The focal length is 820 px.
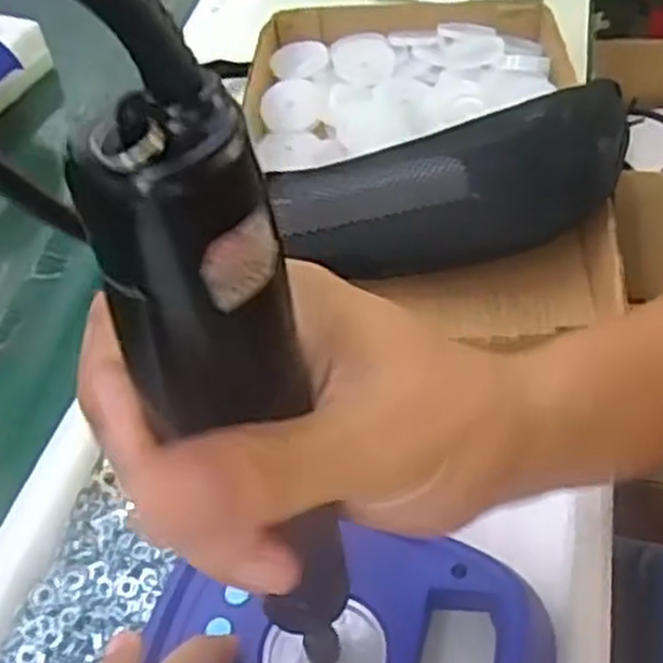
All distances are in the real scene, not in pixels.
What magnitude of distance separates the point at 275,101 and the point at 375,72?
0.088 metres

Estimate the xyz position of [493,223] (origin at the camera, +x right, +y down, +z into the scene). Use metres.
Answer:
(0.109, -0.070, 0.543)

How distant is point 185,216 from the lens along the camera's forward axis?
16.6 centimetres

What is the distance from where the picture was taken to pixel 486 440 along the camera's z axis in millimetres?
229

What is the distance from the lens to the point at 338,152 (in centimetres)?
64.8

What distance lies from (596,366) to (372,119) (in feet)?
1.375

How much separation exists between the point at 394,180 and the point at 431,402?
373 millimetres

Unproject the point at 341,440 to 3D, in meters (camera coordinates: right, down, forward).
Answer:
(0.003, 0.028, 0.209)

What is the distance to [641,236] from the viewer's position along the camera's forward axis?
115.0 cm

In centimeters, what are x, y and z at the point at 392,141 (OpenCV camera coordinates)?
(4.8, -14.1, 62.8)

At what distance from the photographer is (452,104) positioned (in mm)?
661

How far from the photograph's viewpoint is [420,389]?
0.225 meters

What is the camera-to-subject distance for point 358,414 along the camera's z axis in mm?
217

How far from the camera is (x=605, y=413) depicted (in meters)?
0.279

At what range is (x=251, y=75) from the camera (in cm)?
72.8
